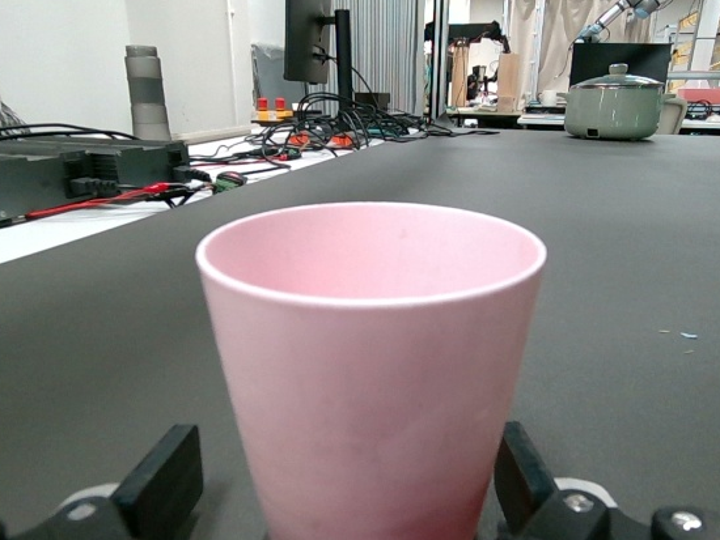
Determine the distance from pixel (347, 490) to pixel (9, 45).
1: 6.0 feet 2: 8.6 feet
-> 2
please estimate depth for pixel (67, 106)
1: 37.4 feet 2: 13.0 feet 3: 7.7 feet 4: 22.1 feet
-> 3
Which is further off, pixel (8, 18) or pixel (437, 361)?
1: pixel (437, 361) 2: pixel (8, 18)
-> 2
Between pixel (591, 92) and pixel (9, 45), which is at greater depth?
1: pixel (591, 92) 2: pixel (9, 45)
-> 2
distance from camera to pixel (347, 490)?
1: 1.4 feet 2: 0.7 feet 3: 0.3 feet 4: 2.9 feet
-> 3
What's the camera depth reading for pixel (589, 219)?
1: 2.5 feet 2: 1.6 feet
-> 2
